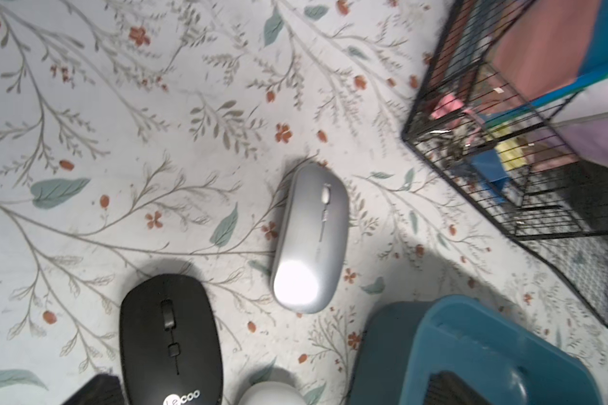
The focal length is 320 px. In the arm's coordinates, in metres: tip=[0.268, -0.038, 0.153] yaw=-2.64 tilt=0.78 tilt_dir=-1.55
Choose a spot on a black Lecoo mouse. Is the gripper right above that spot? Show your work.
Black Lecoo mouse: pixel (172, 355)
Spot straight below the gripper: (191, 330)
Gap right in the picture ≈ -0.012 m
Gap up in the picture ≈ -0.012 m
Picture right, in the arm's axes = (cos(yaw), sin(yaw)) = (cos(-2.64), sin(-2.64)) = (-0.877, -0.481)
Picture up, in the arm's axes = (-sin(yaw), cos(yaw)) = (0.481, -0.877)
Move = gap right × picture right + gap up × picture up = -0.012 × (-0.877, -0.481) + (-0.012) × (0.481, -0.877) = (0.005, 0.016) m
Goal = tip + move = (0.268, -0.038) + (0.005, 0.016) = (0.273, -0.022) m
Length of the move = √(0.005² + 0.016²) = 0.017 m
Lined up (within 0.02 m)? 0.017 < 0.02, so yes
